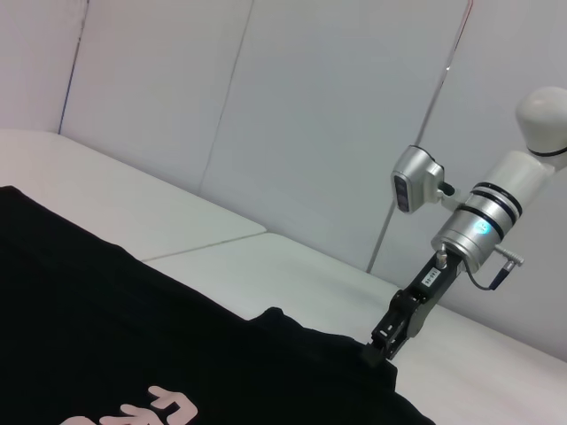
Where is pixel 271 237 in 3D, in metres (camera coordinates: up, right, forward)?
(-0.039, -0.010, 0.940)

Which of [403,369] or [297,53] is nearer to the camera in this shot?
[403,369]

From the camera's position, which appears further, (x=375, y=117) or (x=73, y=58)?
(x=73, y=58)

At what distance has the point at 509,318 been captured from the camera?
2.767ft

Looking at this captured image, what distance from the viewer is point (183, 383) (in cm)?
44.6

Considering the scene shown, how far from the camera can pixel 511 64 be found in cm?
80.1

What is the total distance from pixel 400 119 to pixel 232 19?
0.354 m

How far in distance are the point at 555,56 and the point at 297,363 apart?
1.927 ft

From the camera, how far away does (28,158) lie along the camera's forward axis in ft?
3.020

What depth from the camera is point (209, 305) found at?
0.592 meters

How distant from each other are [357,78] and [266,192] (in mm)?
255

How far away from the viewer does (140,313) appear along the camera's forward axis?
53.2 cm

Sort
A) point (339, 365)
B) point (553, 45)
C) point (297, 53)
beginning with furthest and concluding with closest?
point (297, 53) → point (553, 45) → point (339, 365)

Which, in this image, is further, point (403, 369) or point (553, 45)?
point (553, 45)

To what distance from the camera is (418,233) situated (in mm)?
881

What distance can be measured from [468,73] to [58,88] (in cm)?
79.1

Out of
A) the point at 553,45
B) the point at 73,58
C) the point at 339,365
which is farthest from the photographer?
the point at 73,58

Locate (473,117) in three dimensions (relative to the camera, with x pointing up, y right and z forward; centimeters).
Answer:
(15.0, 29.9, 82.9)

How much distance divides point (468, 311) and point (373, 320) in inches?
9.02

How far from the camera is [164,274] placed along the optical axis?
63.4 centimetres

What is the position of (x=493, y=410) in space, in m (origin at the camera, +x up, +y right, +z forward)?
(-0.207, 0.229, 0.579)

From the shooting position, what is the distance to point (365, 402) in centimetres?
49.7

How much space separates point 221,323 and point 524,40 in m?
0.601
